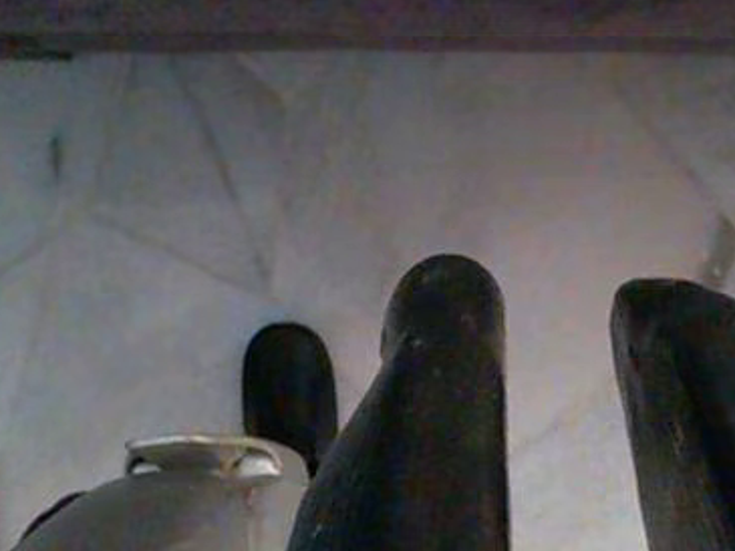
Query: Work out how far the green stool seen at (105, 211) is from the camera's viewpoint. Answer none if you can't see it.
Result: none
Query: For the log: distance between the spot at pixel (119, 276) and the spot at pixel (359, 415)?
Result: 607 mm
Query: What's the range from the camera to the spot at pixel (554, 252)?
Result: 649 mm
